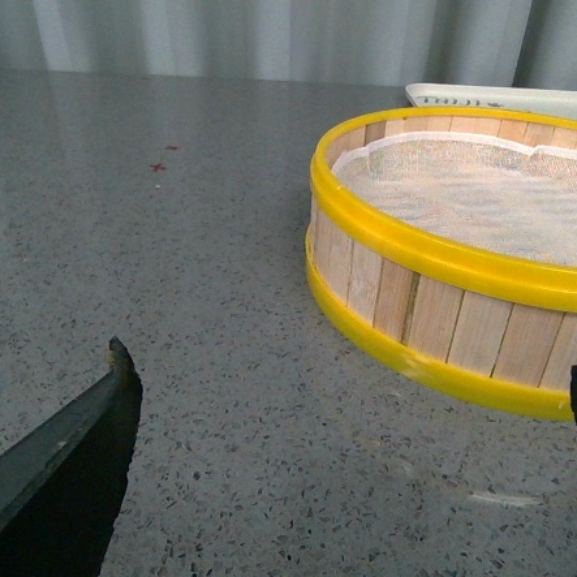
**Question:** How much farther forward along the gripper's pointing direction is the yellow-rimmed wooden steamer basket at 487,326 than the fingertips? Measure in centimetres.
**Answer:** 8.1 cm.

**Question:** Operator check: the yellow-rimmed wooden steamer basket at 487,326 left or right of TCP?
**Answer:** Right.

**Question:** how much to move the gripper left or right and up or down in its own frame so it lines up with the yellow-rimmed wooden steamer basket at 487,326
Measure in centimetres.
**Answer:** 6.1 cm right; 4.6 cm down.

